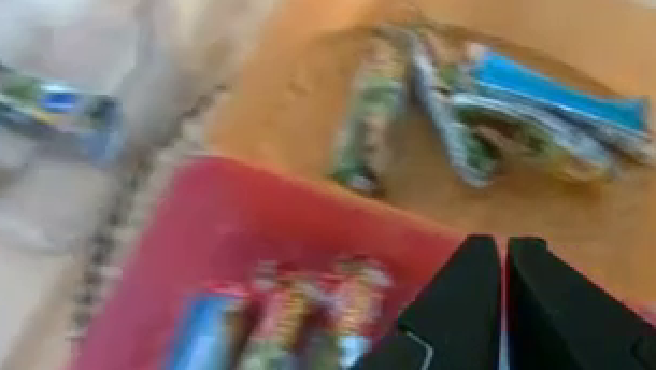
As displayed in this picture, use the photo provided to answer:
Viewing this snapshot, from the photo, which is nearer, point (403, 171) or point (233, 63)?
point (403, 171)

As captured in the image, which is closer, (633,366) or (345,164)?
(633,366)

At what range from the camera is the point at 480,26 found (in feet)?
1.54

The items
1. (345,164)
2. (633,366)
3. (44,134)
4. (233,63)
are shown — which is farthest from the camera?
(233,63)

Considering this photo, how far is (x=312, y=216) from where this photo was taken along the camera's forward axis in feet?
1.21

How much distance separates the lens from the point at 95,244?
1.374ft

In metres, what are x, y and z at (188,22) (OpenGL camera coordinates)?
(-0.093, 0.111, -0.487)

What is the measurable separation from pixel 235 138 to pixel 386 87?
9.6 cm

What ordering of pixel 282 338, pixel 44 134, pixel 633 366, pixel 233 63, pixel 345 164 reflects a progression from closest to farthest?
pixel 633 366 < pixel 282 338 < pixel 345 164 < pixel 44 134 < pixel 233 63

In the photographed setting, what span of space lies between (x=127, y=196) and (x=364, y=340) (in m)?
0.17

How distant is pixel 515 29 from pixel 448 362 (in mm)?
430

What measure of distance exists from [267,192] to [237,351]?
0.263 feet

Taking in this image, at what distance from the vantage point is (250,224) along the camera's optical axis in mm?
400

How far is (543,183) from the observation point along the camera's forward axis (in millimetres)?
421

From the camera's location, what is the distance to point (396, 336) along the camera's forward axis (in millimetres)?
73

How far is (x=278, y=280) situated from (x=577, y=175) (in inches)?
7.42

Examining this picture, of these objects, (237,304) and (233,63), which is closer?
(237,304)

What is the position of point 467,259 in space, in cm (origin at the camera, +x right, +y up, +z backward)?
(1.9, -1.0, -9.5)

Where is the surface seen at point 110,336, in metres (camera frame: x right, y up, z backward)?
(-0.097, -0.069, -0.341)

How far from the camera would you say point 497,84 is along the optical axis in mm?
423

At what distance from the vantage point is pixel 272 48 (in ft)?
1.32

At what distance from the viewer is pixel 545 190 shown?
0.42 meters

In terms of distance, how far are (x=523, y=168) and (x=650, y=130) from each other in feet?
0.28
